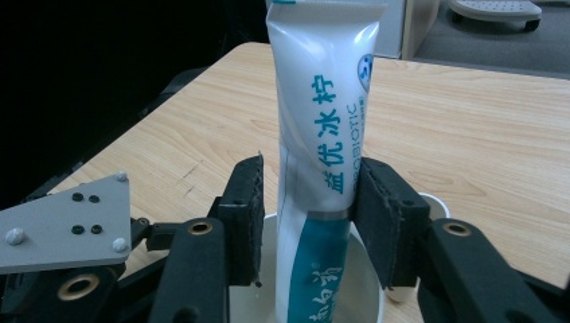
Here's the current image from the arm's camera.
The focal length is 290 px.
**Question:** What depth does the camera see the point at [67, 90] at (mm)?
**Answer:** 1196

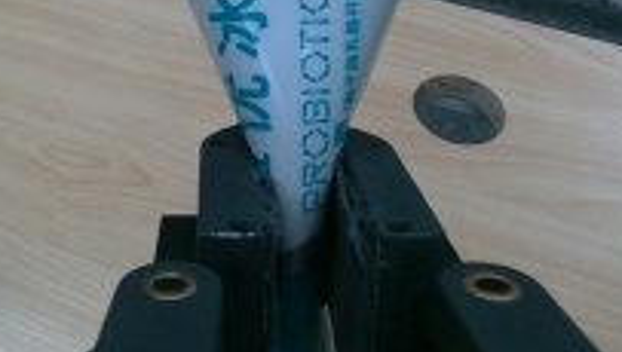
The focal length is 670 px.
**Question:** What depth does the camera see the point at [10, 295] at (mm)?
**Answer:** 278

